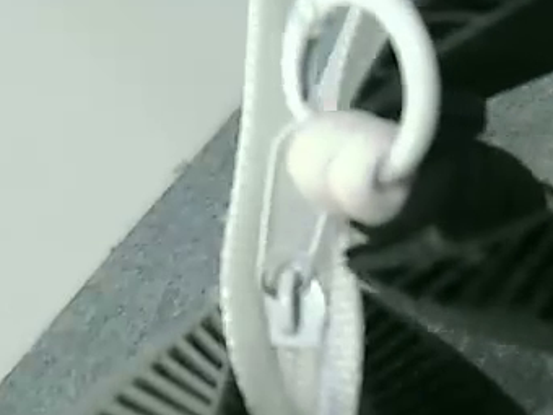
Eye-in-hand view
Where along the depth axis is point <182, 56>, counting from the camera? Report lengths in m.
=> 0.481 m
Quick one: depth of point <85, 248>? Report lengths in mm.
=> 486 mm
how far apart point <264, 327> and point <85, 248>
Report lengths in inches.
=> 15.5 in
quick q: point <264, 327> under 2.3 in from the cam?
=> no
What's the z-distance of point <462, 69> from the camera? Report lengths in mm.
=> 96 mm
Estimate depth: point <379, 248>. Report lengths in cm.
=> 10.0 cm
